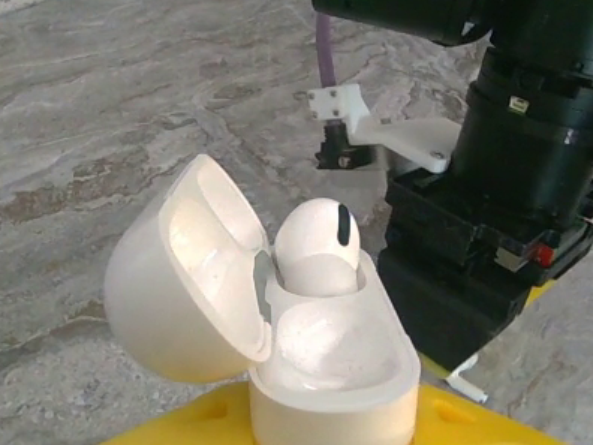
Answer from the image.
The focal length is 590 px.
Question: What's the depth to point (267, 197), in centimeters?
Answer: The estimated depth of point (267, 197) from the camera is 38.3 cm.

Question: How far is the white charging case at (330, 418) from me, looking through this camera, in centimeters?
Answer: Looking through the camera, the white charging case at (330, 418) is about 6.4 cm away.

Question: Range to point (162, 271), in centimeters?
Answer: Seen from the camera, point (162, 271) lies at a depth of 6.1 cm.

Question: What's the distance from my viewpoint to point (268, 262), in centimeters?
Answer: The range from the camera to point (268, 262) is 9.4 cm.

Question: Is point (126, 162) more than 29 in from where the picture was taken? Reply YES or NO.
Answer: NO.

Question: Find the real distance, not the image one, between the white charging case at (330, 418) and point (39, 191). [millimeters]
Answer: The real-world distance between the white charging case at (330, 418) and point (39, 191) is approximately 343 mm.

